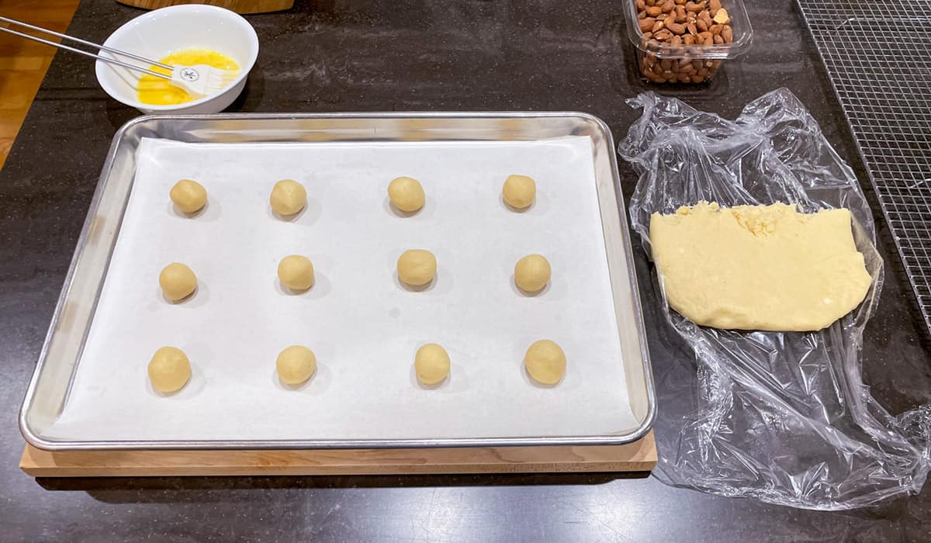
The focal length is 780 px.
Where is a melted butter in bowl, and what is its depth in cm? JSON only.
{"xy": [169, 91], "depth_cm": 68.1}
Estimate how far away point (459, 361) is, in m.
0.567
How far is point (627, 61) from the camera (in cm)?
75.4
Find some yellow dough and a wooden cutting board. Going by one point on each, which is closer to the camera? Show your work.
Yellow dough: pixel (758, 266), depth ≈ 60.3 cm
Wooden cutting board: pixel (340, 459), depth ≈ 53.2 cm
Compare the depths: 53.2 < 60.3
Answer: wooden cutting board
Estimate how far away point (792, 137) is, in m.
0.690
